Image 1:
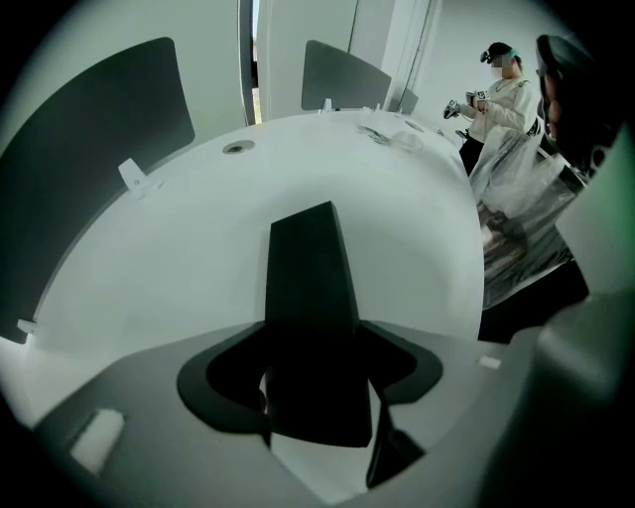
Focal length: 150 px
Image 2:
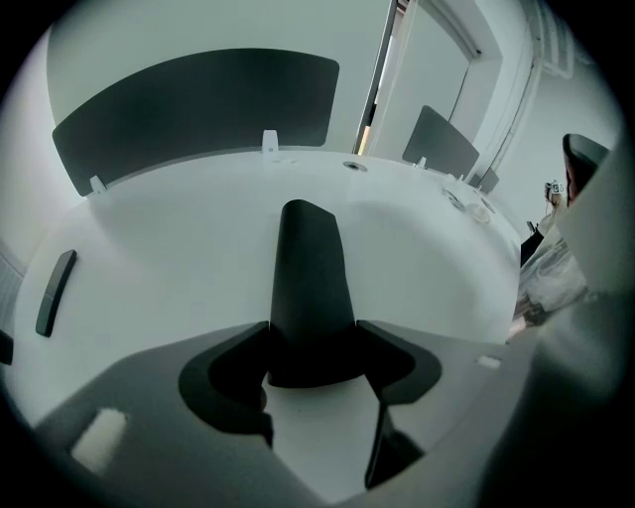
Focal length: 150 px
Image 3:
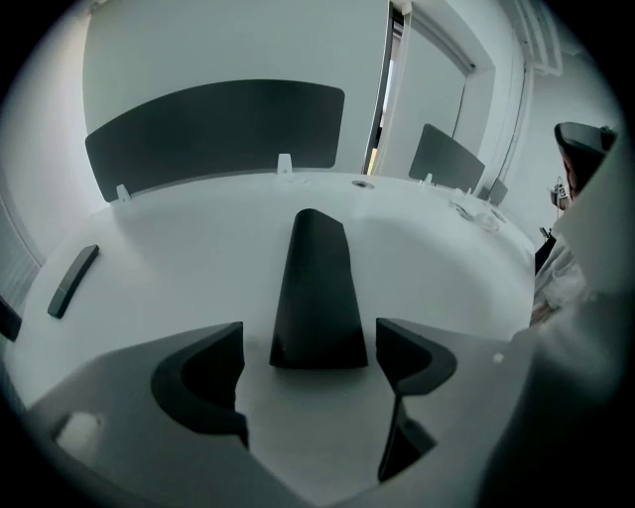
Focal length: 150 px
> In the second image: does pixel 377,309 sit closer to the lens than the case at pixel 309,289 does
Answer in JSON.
{"value": false}
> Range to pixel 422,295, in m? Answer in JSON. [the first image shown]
{"value_m": 0.131}
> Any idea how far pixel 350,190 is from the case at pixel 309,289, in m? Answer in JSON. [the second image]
{"value_m": 0.229}
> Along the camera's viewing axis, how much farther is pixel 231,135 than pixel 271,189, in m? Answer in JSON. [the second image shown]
{"value_m": 0.042}
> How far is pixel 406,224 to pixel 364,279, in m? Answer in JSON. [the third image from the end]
{"value_m": 0.108}
